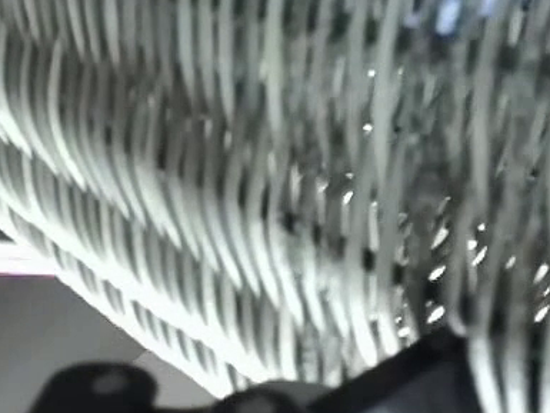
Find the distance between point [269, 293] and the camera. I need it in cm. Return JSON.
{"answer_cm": 17.5}

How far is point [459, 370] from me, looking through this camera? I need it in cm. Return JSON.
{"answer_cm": 14.0}

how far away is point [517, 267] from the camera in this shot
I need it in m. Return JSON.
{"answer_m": 0.135}

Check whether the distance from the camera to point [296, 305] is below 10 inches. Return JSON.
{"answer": true}

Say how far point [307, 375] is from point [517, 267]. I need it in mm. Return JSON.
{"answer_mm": 48}

